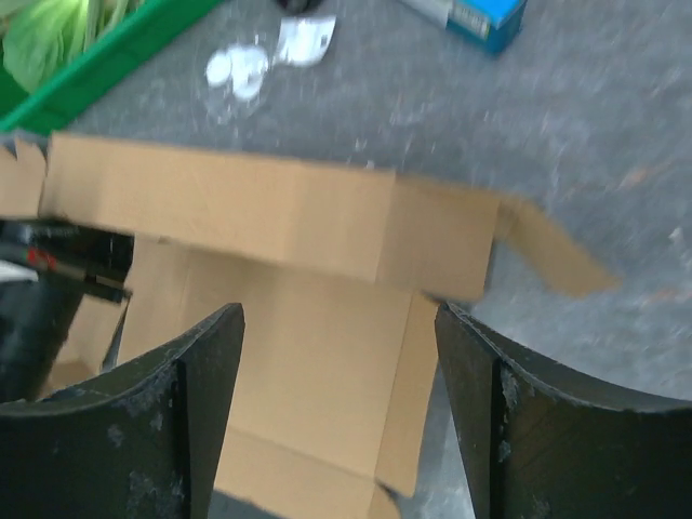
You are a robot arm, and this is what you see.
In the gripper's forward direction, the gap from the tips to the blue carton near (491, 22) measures 29.5 cm.
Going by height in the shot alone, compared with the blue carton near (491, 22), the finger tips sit lower.
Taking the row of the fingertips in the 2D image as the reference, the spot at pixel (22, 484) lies below it.
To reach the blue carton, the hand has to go right.
